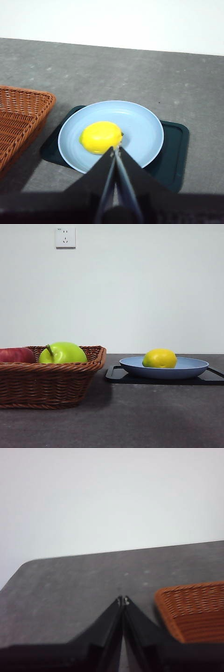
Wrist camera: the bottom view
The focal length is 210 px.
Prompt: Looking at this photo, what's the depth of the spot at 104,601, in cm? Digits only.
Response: 53.3

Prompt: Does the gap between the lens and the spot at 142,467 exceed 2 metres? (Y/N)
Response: N.

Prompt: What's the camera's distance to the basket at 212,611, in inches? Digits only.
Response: 17.3

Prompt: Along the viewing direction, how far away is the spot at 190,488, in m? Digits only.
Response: 0.736

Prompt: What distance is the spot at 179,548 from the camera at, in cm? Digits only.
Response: 78.7

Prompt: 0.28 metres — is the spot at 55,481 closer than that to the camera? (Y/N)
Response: N.

